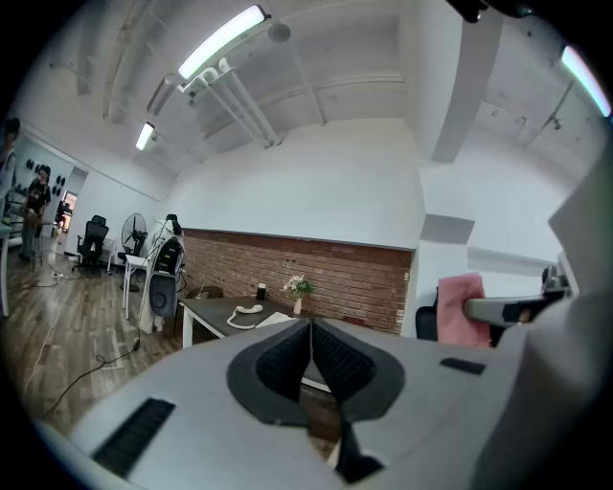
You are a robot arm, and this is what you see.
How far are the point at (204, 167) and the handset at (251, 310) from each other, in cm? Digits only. 334.3
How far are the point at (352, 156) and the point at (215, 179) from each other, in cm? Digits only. 229.8
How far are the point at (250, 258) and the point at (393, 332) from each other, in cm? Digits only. 163.6
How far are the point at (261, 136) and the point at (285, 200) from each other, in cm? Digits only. 112.6
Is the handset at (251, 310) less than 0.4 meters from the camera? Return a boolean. false
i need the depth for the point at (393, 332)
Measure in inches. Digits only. 38.5
